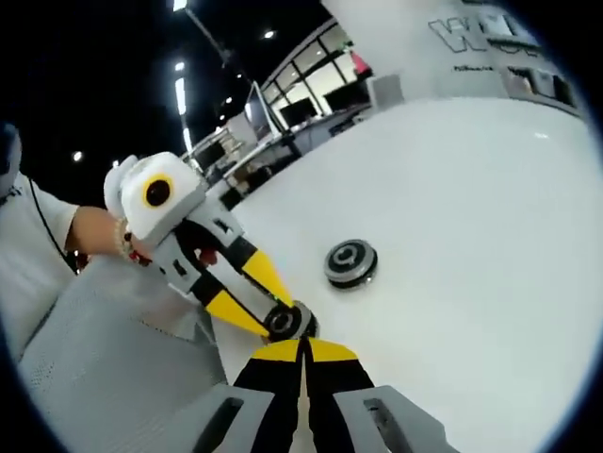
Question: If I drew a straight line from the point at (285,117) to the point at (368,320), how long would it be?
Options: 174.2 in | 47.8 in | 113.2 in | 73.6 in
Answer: 113.2 in

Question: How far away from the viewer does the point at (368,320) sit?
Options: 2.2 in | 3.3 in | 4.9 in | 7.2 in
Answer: 4.9 in

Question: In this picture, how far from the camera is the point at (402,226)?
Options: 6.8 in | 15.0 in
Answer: 6.8 in

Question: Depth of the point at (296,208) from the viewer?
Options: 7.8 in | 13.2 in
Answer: 13.2 in

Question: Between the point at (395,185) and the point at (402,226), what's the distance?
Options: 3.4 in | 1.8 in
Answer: 3.4 in

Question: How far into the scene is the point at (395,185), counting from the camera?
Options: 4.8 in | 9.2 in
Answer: 9.2 in

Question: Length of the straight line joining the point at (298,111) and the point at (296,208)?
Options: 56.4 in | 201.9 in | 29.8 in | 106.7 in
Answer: 106.7 in

